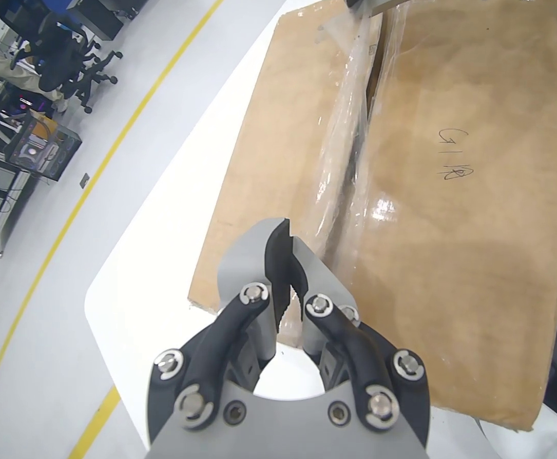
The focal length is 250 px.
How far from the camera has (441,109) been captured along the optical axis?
0.16 metres

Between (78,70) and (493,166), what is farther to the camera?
(78,70)

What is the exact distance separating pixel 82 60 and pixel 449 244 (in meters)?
3.42

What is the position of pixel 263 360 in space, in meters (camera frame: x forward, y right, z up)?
(0.097, -0.006, -0.053)

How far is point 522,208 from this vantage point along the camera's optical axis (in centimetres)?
12.4

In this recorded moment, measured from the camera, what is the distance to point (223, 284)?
103mm

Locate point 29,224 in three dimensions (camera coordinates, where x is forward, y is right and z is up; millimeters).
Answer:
(2425, -2524, 52)

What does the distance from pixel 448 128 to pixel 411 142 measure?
2.3cm

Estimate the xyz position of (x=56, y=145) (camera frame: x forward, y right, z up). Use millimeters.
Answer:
(2269, -2064, 785)

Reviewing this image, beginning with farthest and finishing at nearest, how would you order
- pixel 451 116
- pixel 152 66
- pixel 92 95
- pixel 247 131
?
pixel 92 95, pixel 152 66, pixel 247 131, pixel 451 116

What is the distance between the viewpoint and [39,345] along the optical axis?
1.76 meters

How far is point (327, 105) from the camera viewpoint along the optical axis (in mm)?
200

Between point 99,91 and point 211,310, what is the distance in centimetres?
328.4

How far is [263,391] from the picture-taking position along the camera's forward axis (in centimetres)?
32.3

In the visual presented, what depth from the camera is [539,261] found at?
0.11 m

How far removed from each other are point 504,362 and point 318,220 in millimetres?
131

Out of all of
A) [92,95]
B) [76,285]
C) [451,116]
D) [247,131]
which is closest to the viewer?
[451,116]

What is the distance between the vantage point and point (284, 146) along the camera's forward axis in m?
0.21

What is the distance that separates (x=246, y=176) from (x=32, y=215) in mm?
3319

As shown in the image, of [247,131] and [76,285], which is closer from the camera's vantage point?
[247,131]

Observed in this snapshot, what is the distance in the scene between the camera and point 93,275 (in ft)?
5.43

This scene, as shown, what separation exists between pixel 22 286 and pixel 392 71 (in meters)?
3.19

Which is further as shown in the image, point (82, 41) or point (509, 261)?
point (82, 41)
